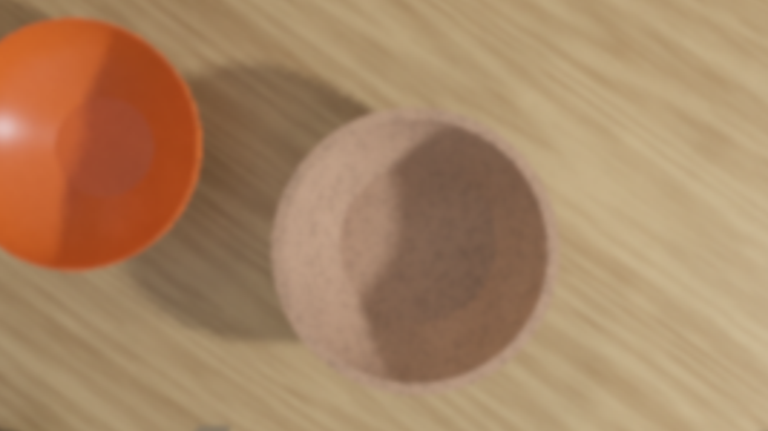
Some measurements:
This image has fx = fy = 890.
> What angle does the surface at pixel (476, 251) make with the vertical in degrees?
90°.
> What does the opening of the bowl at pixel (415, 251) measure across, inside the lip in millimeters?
111 mm.
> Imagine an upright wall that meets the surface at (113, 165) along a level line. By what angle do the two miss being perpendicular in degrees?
0°.
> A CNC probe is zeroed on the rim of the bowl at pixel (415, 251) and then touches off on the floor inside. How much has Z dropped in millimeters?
44 mm.
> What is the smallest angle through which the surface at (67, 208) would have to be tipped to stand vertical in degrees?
54°.
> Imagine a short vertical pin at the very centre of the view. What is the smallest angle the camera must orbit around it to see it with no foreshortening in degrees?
86°.
